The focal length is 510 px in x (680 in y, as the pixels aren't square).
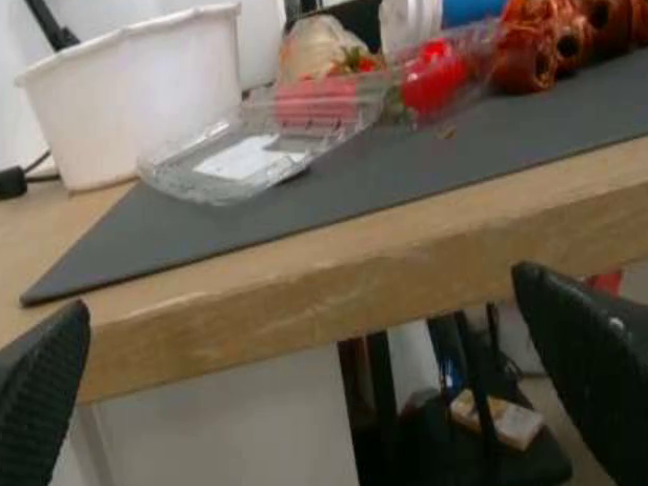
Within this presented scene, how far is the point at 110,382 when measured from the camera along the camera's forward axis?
17.9 cm

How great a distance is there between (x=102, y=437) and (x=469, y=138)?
856mm

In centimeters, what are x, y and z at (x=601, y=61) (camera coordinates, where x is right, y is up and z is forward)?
(17.8, 8.8, 35.7)

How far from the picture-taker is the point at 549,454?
3.693 ft

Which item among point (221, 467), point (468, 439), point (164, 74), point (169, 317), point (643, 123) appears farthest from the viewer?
point (468, 439)

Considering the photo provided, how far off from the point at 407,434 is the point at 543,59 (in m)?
1.018

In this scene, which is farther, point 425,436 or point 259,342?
point 425,436

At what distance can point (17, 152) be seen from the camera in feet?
2.582

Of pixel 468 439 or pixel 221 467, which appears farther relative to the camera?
pixel 468 439

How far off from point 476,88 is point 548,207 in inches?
6.66

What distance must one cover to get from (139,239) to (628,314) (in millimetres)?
216

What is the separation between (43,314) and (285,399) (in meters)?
0.761

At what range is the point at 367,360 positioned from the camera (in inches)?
47.12

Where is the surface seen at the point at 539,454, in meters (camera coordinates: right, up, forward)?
(0.447, -0.335, 1.129)

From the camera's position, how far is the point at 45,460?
9.2 centimetres

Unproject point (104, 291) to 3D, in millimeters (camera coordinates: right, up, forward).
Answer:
(-90, -16, 203)

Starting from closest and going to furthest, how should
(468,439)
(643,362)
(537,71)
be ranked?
(643,362)
(537,71)
(468,439)

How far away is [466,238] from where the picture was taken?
179 millimetres

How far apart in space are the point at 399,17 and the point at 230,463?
69.1 centimetres

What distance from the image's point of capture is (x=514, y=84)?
332mm

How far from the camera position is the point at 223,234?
0.750 feet

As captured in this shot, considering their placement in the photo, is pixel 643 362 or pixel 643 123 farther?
pixel 643 123

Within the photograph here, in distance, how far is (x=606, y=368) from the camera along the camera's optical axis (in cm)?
9.4
